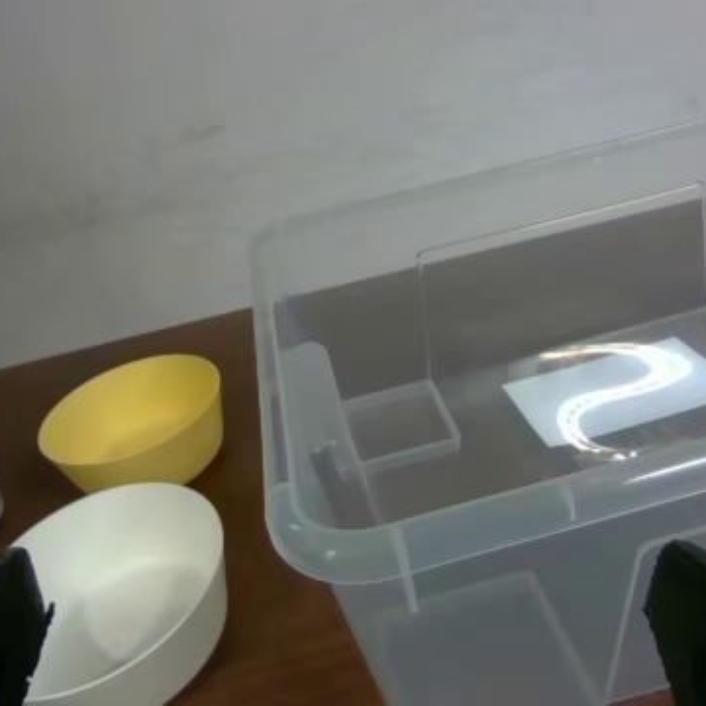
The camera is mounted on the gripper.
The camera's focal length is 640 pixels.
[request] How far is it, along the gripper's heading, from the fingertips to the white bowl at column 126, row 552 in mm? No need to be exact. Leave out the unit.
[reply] 187
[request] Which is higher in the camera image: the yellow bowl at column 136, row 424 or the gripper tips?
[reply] the yellow bowl at column 136, row 424
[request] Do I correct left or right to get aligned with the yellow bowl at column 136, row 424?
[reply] left
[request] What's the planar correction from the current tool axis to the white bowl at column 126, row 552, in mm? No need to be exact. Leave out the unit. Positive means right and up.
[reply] -121, -172
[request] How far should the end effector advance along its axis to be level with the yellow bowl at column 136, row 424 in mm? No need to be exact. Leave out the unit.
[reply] 308
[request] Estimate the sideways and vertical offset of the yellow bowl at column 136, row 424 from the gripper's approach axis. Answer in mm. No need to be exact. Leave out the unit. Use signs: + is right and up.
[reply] -153, -169
